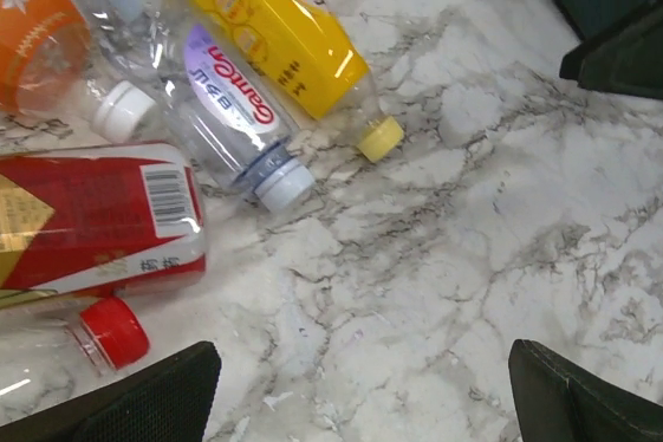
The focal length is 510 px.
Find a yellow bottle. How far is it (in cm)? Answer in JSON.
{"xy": [290, 38], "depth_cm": 29.2}
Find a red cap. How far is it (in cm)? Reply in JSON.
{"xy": [109, 319], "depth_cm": 22.1}
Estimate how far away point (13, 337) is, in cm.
24.1
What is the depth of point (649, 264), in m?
0.500
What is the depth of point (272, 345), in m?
0.302
